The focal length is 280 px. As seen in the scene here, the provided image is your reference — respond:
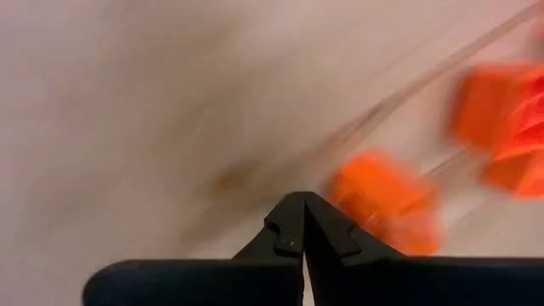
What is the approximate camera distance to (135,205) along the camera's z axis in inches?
3.61

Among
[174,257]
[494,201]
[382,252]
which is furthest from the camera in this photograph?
[494,201]

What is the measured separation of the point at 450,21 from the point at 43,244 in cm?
15.9

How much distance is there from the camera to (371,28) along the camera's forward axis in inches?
3.60

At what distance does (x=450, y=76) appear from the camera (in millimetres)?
110

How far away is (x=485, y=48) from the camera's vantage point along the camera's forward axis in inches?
4.32

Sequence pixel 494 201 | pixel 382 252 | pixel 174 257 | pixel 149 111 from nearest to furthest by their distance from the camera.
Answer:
pixel 382 252 < pixel 149 111 < pixel 174 257 < pixel 494 201

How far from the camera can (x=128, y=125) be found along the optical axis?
8.1cm

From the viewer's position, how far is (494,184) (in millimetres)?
143

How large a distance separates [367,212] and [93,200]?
0.096 m

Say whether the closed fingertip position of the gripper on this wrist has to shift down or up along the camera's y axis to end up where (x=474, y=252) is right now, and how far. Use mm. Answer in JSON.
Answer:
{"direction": "down", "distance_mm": 43}

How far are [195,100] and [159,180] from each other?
30 mm

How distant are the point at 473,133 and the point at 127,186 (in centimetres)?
13.9

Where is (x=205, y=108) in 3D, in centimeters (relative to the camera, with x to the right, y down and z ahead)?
(-2.2, -1.5, 8.5)

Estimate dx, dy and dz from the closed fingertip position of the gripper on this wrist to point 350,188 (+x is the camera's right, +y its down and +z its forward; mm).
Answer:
(20, -6, 1)

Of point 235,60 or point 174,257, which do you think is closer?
point 235,60

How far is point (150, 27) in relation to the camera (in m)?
0.072

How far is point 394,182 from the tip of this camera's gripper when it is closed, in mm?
39

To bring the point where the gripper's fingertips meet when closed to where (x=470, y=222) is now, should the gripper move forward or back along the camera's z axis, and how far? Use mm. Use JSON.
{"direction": "forward", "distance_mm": 49}

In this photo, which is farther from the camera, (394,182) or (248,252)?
(394,182)

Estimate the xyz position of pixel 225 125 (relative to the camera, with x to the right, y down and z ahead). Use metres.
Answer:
(-0.016, -0.010, 0.090)

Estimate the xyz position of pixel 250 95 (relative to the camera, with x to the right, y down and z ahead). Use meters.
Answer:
(-0.008, -0.019, 0.088)

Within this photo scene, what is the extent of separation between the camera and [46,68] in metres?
0.069

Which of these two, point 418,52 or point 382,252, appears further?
point 418,52

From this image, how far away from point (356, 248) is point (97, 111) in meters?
0.077

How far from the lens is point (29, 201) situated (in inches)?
3.18

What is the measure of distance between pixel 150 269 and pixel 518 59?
0.518 ft
